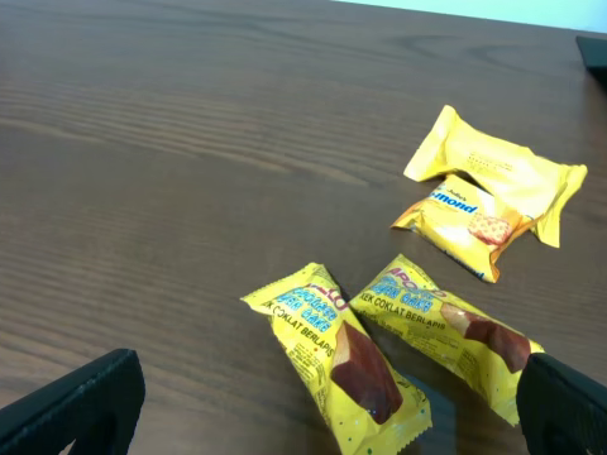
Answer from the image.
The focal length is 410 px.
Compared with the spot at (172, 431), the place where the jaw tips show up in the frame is higher.
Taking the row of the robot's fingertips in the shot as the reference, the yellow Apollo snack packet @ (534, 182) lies above it.
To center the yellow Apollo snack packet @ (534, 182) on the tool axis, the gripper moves 141 mm to the right and 23 mm down.
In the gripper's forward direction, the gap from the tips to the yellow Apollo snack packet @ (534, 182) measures 194 mm.
